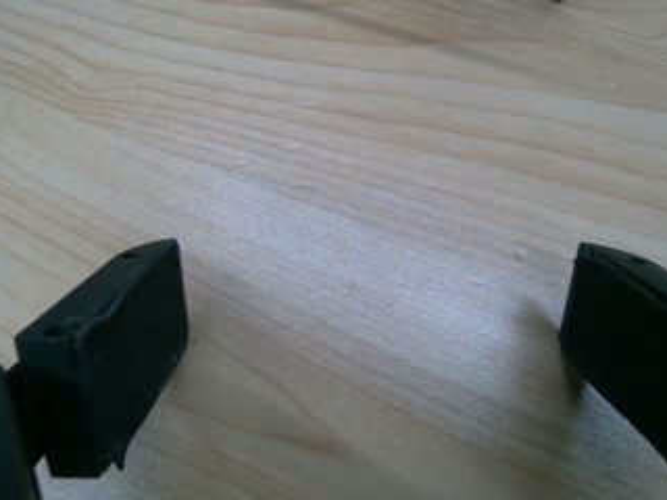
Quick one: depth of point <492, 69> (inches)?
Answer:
Approximately 5.4 inches.
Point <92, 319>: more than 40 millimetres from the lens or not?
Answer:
yes
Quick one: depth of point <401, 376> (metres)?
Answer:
0.096 metres, roughly.
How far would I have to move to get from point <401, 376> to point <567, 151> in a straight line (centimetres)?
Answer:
Straight line: 7.8 centimetres.
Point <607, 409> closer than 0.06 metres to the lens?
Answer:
no
